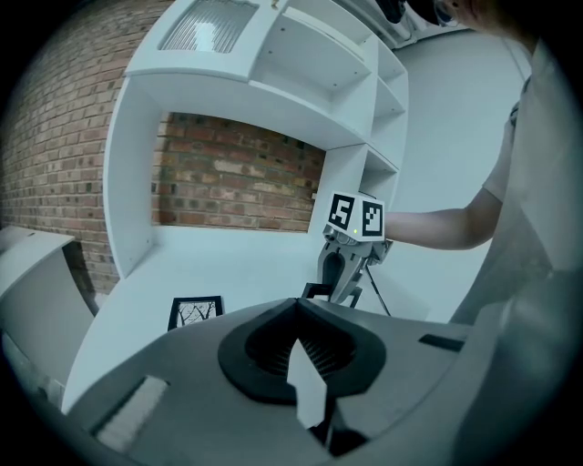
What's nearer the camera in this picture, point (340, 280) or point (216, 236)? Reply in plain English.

Point (340, 280) is closer to the camera.

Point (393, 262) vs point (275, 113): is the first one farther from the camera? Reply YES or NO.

YES

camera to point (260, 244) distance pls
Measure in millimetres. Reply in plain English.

604 mm.

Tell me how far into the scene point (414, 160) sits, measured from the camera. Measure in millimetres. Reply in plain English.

Looks like 487 mm.

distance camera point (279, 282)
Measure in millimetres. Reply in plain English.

Estimated at 418 mm.

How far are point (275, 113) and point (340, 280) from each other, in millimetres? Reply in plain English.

They're about 478 mm apart.

